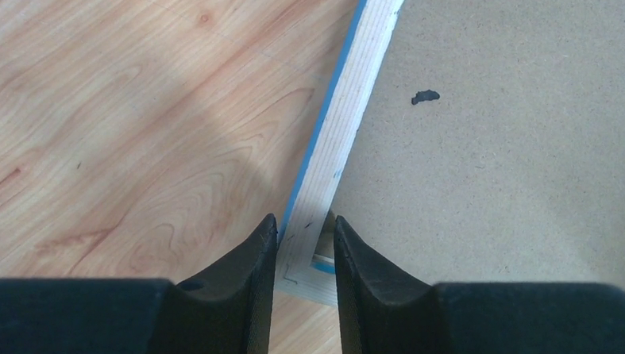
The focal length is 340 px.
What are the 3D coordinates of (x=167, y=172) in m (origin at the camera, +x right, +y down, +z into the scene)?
(-0.064, -0.002, 0.150)

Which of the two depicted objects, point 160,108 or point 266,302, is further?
point 160,108

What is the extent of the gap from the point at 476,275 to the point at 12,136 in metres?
0.22

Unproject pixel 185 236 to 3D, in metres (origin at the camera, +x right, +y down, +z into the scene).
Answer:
(-0.058, 0.027, 0.155)

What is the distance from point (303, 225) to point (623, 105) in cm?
16.3

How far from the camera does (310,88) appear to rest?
152mm

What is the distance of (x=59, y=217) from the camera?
0.481ft

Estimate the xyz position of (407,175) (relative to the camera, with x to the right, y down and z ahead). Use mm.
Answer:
(44, -1, 160)

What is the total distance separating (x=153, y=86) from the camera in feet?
0.47

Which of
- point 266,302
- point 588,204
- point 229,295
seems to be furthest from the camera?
point 588,204

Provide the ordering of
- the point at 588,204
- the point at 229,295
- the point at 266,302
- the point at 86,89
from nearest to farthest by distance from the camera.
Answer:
the point at 229,295 < the point at 266,302 < the point at 86,89 < the point at 588,204

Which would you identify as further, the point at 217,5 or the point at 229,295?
the point at 217,5

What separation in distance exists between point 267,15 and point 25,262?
0.15m

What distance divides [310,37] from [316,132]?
0.04 meters

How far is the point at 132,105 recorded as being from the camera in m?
0.14

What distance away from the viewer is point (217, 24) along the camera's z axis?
0.470 feet

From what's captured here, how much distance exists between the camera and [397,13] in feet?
0.45

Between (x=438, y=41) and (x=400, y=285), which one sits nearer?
(x=400, y=285)

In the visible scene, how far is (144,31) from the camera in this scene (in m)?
0.14

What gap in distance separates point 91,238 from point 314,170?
103mm

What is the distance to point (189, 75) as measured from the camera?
0.14m

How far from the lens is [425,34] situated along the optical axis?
0.496 ft

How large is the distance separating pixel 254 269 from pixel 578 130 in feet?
0.55
